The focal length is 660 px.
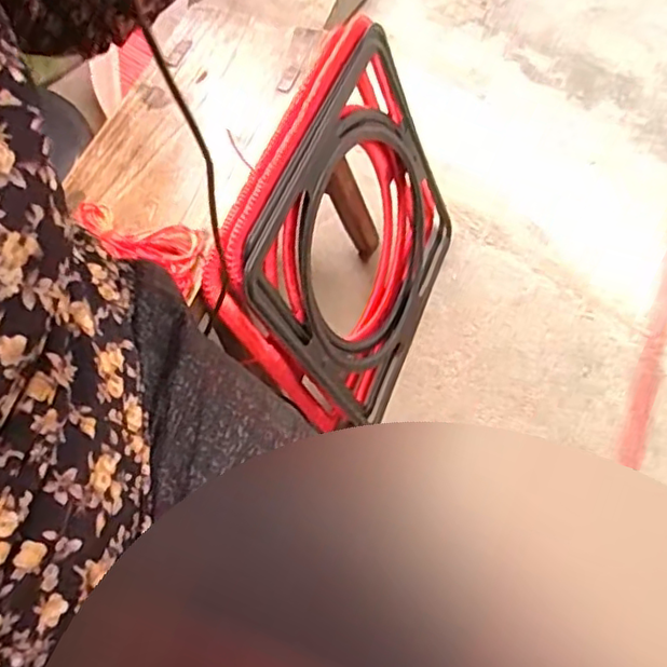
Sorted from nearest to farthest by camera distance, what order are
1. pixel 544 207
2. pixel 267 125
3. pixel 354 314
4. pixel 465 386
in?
pixel 267 125 < pixel 465 386 < pixel 354 314 < pixel 544 207

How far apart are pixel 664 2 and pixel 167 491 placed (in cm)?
138.0

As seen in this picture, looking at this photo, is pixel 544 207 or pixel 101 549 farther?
pixel 544 207

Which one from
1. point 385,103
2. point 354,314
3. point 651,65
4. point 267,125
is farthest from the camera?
point 651,65

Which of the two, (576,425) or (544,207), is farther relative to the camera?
(544,207)

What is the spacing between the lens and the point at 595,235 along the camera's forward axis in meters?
0.97

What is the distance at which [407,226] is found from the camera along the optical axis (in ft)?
2.90

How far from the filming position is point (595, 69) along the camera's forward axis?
1150 millimetres

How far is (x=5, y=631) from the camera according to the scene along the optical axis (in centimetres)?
21.0

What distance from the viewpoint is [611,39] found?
118.4cm

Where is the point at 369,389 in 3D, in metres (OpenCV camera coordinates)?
(0.044, 0.067, 0.796)

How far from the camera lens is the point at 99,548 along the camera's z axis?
0.806ft

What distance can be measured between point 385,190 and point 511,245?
0.721ft

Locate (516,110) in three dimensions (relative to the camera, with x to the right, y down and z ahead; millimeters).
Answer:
(312, -380, 1121)

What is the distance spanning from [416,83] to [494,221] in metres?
0.34

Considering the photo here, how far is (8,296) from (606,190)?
1002 millimetres

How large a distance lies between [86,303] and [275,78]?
0.46 metres

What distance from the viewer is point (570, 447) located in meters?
0.80

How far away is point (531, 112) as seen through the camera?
112.0cm

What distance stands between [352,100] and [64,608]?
2.028 ft

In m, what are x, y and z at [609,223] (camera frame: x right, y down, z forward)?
(0.411, -0.163, 0.979)

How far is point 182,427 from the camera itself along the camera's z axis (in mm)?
297

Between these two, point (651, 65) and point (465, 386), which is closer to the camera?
point (465, 386)
